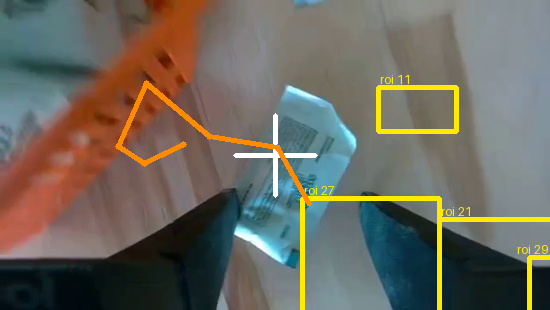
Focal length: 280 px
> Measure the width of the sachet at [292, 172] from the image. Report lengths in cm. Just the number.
3.2
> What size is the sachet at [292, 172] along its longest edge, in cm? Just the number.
5.7
